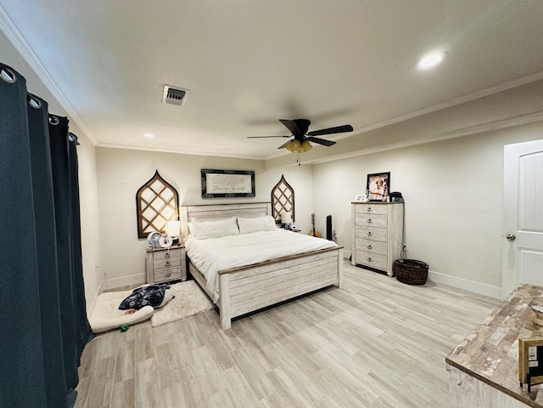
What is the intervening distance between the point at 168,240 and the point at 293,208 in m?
3.15

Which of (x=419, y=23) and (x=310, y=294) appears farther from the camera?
(x=310, y=294)

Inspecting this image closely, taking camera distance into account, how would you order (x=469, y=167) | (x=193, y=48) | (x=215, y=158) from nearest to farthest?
(x=193, y=48) → (x=469, y=167) → (x=215, y=158)

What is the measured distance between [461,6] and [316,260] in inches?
113

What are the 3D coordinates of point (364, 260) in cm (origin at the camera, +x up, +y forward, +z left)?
(-113, 434, -187)

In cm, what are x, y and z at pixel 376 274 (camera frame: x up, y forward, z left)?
(-131, 406, -197)

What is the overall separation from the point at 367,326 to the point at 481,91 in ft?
8.66

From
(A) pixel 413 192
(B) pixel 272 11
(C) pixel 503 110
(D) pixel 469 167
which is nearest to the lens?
(B) pixel 272 11

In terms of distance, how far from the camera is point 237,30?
4.09ft

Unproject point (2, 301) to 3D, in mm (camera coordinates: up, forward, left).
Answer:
(-414, 920, 1144)

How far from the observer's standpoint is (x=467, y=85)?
1.94 m

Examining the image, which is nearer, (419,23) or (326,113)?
(419,23)

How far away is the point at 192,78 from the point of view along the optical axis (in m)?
1.76

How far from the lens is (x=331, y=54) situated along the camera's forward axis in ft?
4.92

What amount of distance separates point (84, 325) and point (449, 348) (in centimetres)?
367

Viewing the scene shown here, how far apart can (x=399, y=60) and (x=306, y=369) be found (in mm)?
2573

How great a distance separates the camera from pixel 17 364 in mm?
965

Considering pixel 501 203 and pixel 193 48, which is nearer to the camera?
pixel 193 48

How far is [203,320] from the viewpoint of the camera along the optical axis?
8.83 ft

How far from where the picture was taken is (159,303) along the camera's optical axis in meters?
2.95

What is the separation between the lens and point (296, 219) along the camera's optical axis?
19.2 ft

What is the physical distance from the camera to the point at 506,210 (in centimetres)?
271

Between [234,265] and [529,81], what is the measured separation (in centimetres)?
326
